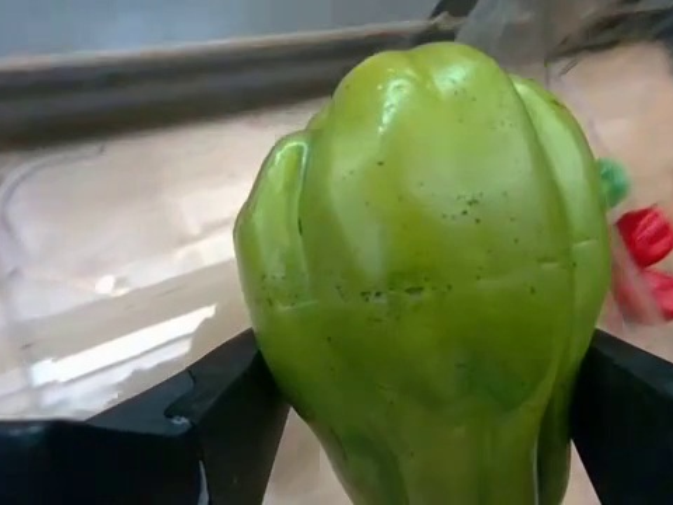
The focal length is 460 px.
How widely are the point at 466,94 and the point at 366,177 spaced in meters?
0.022

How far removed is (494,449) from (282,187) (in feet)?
0.193

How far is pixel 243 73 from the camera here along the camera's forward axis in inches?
8.00

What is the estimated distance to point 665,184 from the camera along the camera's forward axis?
0.330m

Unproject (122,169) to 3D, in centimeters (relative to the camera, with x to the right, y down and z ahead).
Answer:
(-8.3, -3.2, 18.3)

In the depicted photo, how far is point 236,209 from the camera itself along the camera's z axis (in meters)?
0.195

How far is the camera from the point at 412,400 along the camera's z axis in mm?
75

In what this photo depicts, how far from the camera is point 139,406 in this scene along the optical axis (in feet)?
0.216

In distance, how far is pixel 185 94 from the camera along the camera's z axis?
0.634 ft

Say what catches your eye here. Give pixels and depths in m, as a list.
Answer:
- green ribbed vegetable (428, 267): 0.069 m

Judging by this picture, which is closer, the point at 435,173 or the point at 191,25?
the point at 435,173

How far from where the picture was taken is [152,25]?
0.193 meters

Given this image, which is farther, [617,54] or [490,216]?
[617,54]

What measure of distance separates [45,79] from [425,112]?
0.517ft

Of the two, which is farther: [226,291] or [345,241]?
[226,291]

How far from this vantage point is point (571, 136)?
78 millimetres

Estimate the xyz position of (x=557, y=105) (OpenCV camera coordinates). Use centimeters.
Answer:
(4.0, -2.7, 8.0)
